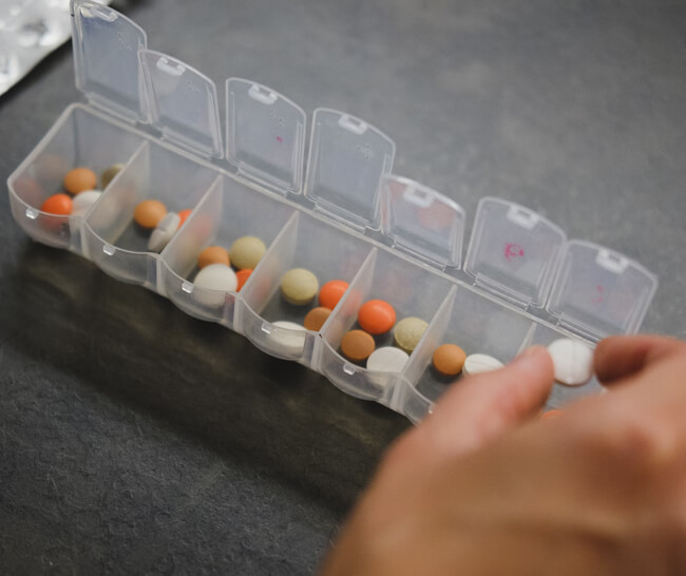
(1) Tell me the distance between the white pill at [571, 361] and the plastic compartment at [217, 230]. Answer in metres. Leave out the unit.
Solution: 0.087
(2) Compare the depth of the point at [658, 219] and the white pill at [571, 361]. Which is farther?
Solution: point at [658, 219]
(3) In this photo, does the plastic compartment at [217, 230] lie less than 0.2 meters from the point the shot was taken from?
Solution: No
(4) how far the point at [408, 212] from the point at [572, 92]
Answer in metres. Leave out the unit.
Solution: 0.085
